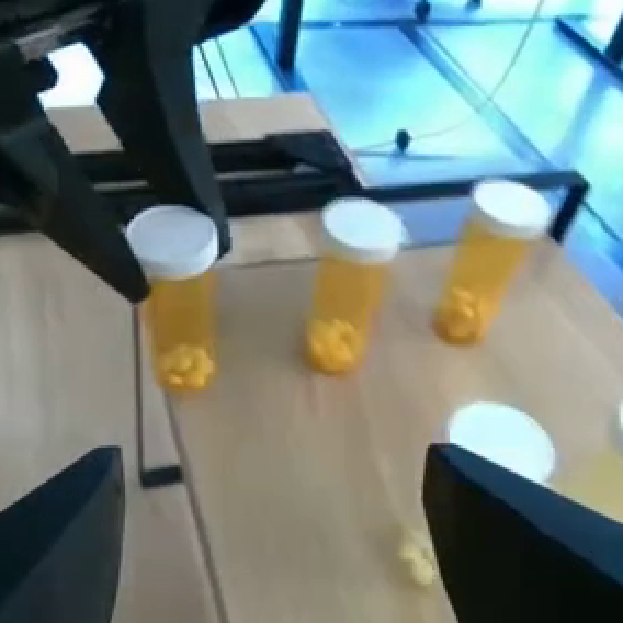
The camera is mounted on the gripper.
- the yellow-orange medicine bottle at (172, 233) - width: 2 cm
